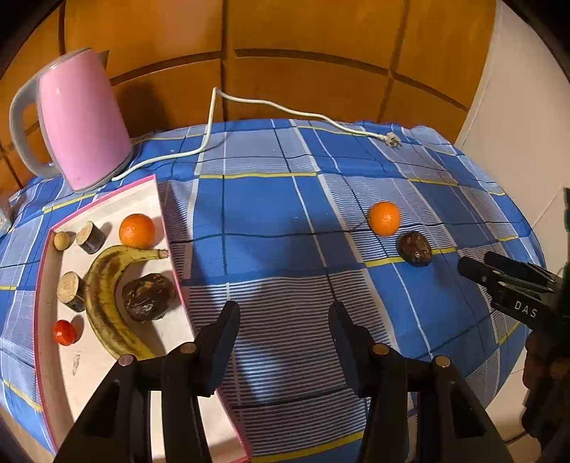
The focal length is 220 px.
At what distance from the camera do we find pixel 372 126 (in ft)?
1.513

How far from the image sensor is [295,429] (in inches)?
4.64

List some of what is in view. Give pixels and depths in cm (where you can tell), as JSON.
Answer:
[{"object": "dark fruit", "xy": [148, 297], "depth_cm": 13.8}, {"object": "banana", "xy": [103, 296], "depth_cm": 12.6}, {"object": "small red fruit", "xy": [64, 331]}, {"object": "pink kettle", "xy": [80, 118]}, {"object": "pink-rimmed tray", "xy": [157, 199]}]

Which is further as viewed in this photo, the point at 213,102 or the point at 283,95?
the point at 283,95

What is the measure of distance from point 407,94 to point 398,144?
0.631 ft

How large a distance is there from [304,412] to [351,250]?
166 millimetres

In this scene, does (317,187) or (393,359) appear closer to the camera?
(393,359)

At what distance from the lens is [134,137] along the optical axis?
14.83 inches

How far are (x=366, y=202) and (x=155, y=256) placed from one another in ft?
0.861

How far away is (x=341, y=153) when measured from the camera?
35.0 cm

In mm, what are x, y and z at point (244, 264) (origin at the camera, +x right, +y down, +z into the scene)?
(-36, 15, 201)

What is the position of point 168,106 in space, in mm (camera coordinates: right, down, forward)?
(-247, -305, 351)

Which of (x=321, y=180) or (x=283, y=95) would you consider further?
(x=283, y=95)

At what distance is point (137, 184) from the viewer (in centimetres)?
22.1

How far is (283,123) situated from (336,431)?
0.484 metres

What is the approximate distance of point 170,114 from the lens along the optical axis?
366 millimetres

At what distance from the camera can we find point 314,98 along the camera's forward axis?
41.2 cm

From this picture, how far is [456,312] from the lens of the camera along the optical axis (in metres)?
0.183
